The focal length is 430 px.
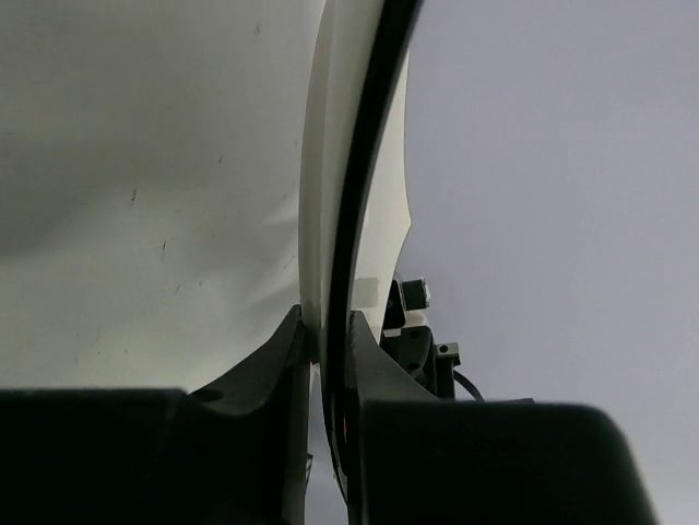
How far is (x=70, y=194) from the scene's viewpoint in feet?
0.54

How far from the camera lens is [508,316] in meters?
0.48

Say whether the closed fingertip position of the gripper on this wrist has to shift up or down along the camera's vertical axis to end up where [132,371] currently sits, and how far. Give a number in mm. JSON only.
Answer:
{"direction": "down", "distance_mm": 38}

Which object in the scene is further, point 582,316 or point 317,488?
point 317,488

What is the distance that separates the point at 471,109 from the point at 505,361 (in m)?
0.28

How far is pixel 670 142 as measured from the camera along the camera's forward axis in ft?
1.29

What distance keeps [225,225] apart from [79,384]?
4.49 inches

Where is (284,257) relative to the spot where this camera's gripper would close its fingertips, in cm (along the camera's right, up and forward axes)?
(-4.5, 2.4, 19.7)

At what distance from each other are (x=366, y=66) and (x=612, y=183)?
0.42 m

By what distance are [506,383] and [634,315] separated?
0.15m

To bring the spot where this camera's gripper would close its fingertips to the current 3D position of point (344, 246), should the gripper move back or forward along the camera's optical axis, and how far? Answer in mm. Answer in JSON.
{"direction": "back", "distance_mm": 39}

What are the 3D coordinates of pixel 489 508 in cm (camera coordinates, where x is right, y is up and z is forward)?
(1.0, -1.7, 2.9)

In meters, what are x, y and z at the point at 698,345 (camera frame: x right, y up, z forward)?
(0.345, -0.078, 0.416)

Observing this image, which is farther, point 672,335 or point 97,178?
point 672,335

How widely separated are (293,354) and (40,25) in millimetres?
136

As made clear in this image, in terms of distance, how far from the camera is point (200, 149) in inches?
8.70

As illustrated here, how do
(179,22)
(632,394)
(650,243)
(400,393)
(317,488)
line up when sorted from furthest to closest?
(317,488), (632,394), (650,243), (179,22), (400,393)

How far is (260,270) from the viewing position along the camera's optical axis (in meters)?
0.32

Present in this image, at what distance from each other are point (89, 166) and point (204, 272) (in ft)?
0.33

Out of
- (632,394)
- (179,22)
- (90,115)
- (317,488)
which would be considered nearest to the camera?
(90,115)

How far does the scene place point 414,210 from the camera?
49.5cm

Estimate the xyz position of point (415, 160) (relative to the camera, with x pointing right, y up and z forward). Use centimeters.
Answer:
(7.6, 11.8, 48.3)

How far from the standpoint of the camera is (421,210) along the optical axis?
492mm

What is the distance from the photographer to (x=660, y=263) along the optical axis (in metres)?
0.41

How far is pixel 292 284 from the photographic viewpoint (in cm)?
37.6

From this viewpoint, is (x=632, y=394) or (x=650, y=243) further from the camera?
(x=632, y=394)

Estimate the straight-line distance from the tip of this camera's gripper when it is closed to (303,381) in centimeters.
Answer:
4.5
